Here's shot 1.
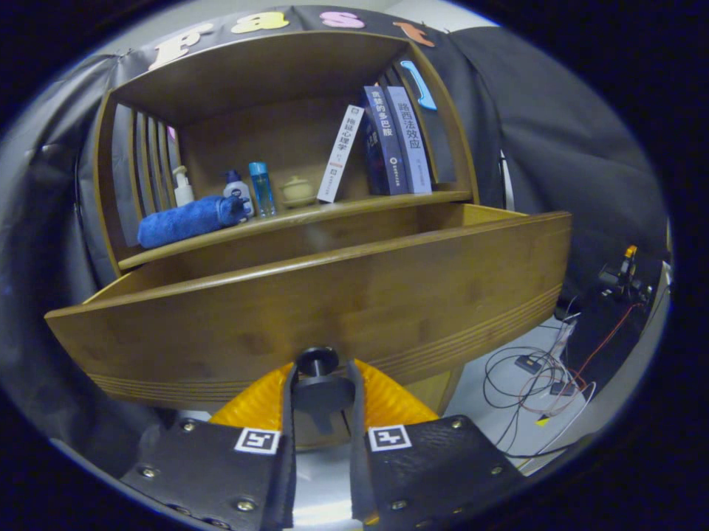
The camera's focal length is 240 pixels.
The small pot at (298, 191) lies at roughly 0.488 m from the camera.
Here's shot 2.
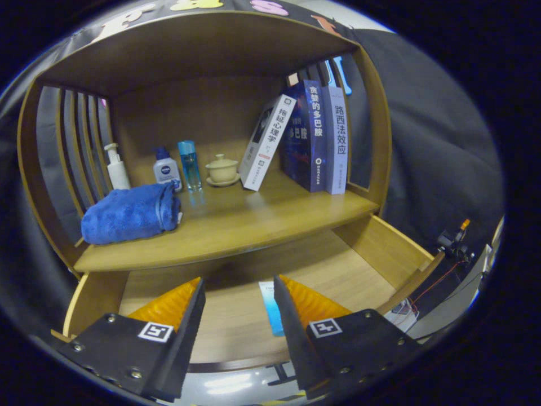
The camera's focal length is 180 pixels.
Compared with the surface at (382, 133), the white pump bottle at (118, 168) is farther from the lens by 0.060 m.
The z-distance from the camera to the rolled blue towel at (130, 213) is 0.212 m.
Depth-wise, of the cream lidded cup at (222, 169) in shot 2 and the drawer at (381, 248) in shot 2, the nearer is the drawer.
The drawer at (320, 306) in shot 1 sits 0.139 m from the camera.
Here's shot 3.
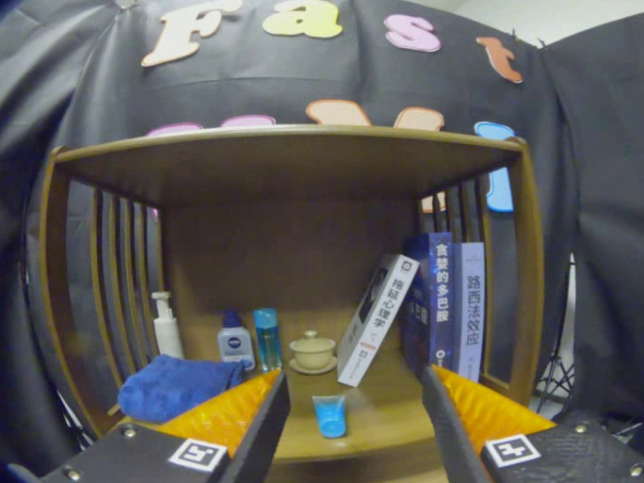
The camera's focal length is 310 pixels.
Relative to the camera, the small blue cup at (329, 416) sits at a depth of 0.306 m.
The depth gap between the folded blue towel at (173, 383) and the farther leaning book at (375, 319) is 0.093 m.
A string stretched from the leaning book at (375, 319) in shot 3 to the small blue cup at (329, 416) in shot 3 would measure 0.182 m.
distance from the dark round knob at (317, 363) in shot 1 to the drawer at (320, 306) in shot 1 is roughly 0.042 m
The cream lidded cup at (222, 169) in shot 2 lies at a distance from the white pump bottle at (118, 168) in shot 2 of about 0.259 m.
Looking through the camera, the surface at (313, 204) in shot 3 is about 0.622 m away.
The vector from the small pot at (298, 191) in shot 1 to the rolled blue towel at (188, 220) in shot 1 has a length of 0.257 m.
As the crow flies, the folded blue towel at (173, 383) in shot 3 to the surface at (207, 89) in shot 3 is 0.715 m.
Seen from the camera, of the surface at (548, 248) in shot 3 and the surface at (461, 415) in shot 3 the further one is the surface at (548, 248) in shot 3.
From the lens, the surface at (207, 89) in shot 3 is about 0.640 m away.
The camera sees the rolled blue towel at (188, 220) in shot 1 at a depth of 0.286 m.
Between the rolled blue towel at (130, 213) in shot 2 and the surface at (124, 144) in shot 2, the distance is 0.325 m.
